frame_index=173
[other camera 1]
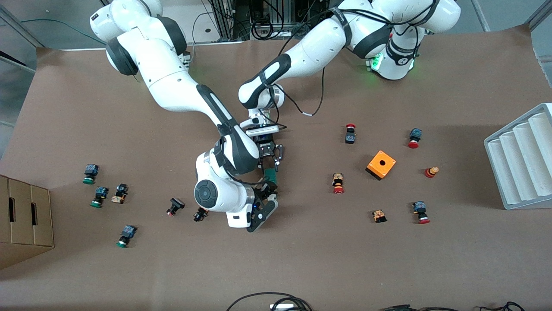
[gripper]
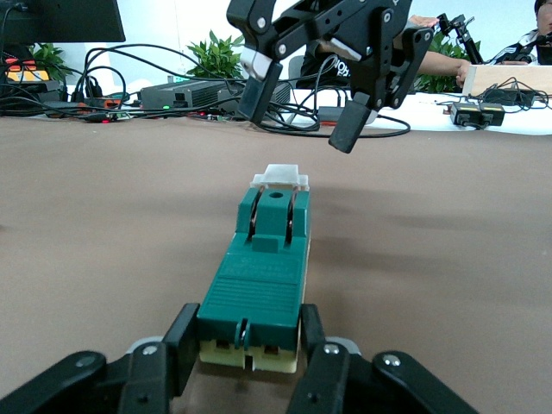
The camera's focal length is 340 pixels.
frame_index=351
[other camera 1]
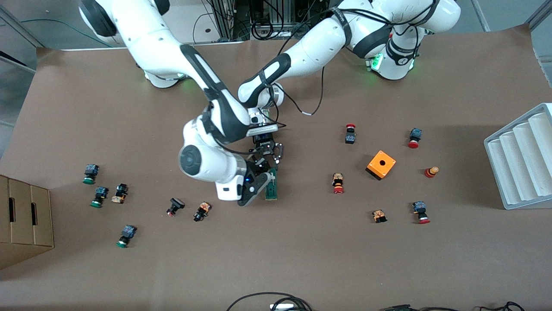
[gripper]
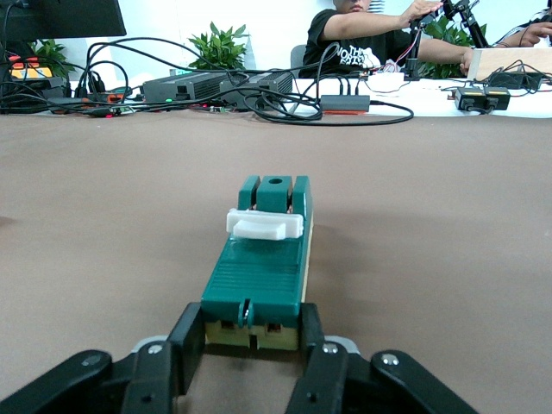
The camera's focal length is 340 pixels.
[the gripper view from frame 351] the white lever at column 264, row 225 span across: 1.4 centimeters
